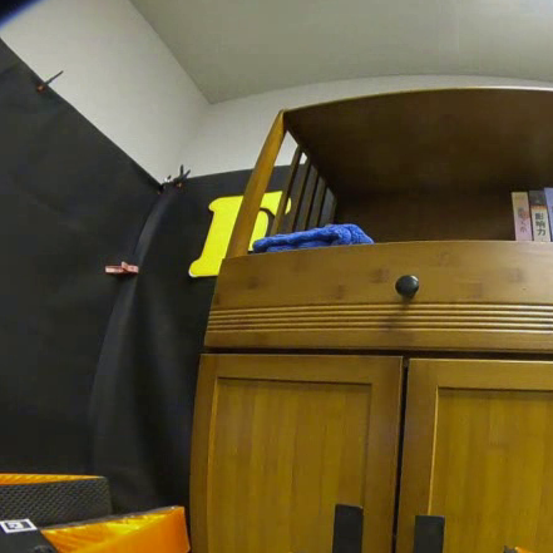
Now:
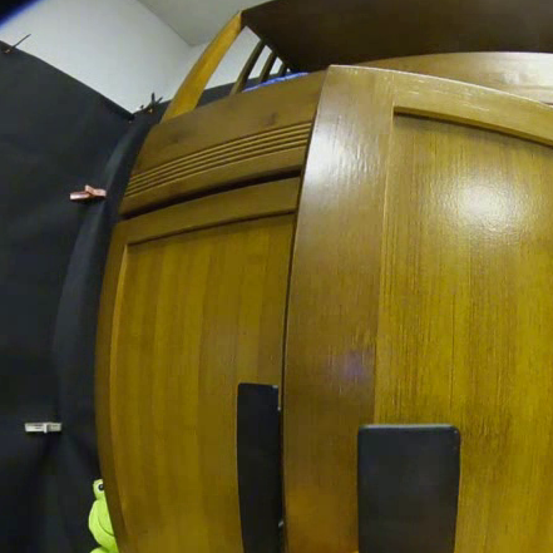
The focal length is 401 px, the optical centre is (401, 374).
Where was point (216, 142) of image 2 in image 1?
[293, 302]
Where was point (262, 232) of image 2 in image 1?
[340, 395]
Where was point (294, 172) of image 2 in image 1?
[362, 351]
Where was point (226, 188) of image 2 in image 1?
[306, 351]
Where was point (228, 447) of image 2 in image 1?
[314, 537]
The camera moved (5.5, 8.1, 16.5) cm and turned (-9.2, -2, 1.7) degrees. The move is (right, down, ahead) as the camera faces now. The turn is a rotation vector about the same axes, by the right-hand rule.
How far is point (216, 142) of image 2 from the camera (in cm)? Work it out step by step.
In image 1: (293, 302)
Lens distortion: too large to triangulate
Depth ≈ 29.9 cm
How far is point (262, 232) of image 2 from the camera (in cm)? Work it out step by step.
In image 1: (340, 395)
Lens distortion: too large to triangulate
Depth ≈ 28.2 cm
